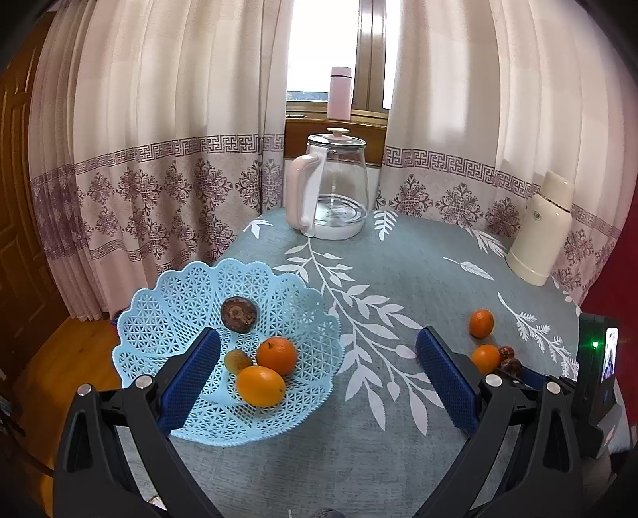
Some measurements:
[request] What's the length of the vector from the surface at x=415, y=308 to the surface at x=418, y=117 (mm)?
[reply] 469 mm
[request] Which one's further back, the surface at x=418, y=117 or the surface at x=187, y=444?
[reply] the surface at x=418, y=117
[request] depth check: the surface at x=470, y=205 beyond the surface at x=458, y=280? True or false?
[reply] true
